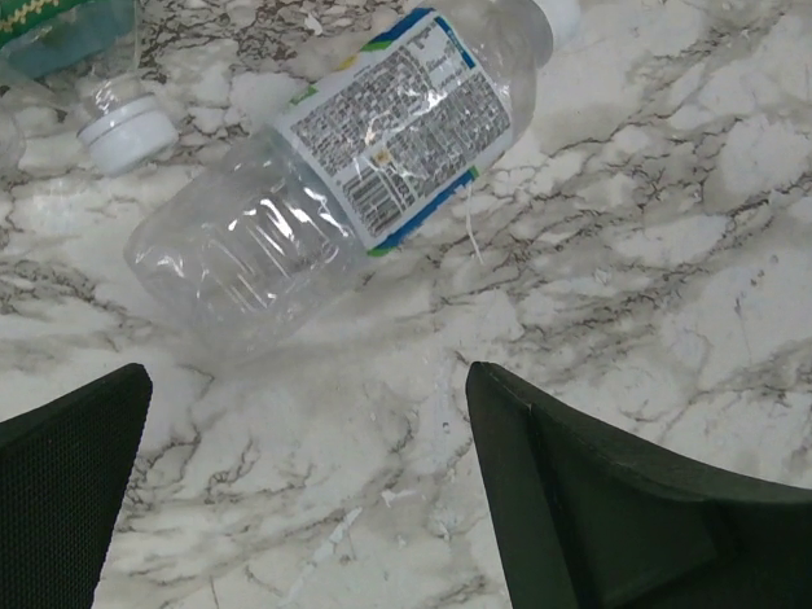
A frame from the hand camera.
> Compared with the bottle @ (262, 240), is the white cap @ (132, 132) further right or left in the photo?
Left
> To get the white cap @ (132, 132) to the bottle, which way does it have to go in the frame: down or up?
Down
